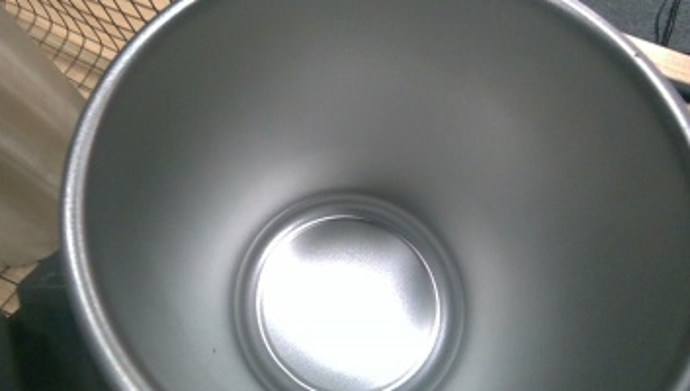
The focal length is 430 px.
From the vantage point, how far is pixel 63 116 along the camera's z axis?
16.1 centimetres

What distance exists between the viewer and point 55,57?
23.4cm

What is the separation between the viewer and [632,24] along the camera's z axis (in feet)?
3.70

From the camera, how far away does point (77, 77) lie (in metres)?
0.23

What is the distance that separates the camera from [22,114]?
0.460 ft

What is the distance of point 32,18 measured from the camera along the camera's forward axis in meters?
0.24

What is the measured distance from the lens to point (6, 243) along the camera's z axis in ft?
0.55

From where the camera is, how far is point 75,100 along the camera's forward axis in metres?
0.17
